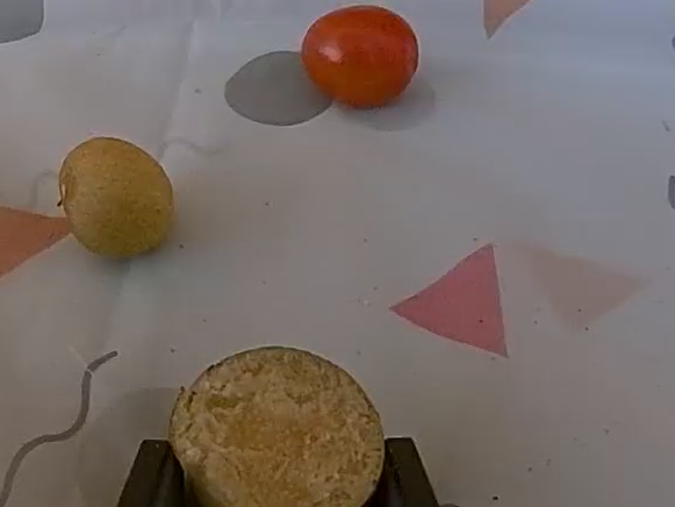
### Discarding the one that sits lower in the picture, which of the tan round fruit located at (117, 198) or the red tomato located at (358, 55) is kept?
The red tomato

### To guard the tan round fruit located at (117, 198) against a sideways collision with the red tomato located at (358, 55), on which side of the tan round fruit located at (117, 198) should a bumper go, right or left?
Right

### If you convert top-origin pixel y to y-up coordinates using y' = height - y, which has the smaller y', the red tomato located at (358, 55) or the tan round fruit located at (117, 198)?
The tan round fruit

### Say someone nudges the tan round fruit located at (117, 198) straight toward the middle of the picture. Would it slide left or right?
Right

